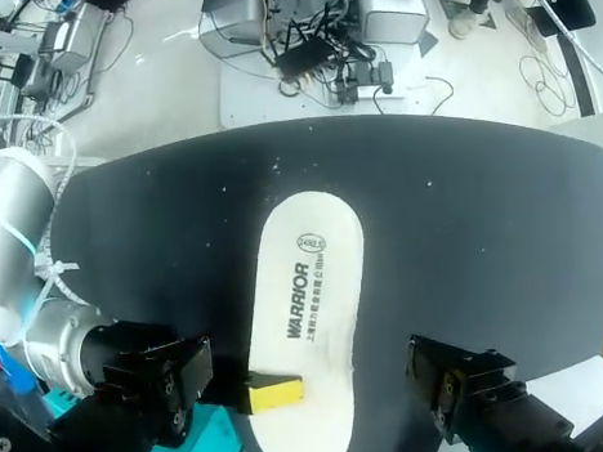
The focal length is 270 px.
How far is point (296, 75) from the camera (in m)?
0.837
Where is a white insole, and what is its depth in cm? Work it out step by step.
Position in the image: (312, 250)
Endpoints: (253, 330), (352, 336)
Size in pixels = √((352 − 253)² + (336 − 330)²) = 99 px
Real size ≈ 6.6 cm
Distance from the camera = focal length × real size / size in pixels = 270 × 6.6 / 99 = 18.0 cm
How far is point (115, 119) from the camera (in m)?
1.045
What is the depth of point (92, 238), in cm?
35.1
